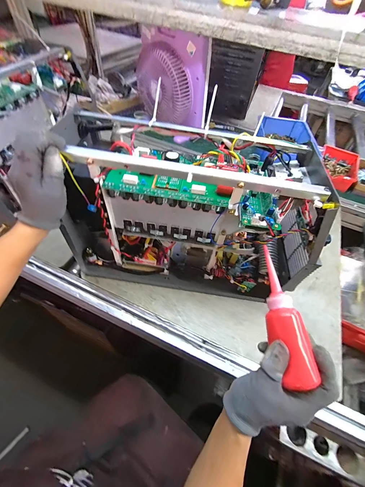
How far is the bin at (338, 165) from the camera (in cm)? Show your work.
Endpoints: (341, 148), (341, 192)
Real size ≈ 16.5 cm
Size in pixels = 192 − 148 = 44 px
Focal length ≈ 220 px
Depth = focal length × real size / size in pixels = 220 × 16.5 / 44 = 82.5 cm
